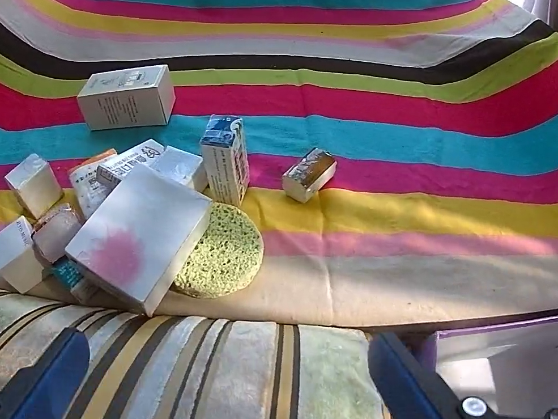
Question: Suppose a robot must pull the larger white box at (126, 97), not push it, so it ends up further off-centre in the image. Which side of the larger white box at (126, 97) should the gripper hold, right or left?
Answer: Left

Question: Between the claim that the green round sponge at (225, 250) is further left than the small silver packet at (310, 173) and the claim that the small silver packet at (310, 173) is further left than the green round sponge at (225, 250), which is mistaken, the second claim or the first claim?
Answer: The second claim

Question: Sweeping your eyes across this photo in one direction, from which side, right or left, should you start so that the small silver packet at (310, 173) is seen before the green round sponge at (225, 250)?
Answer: Right

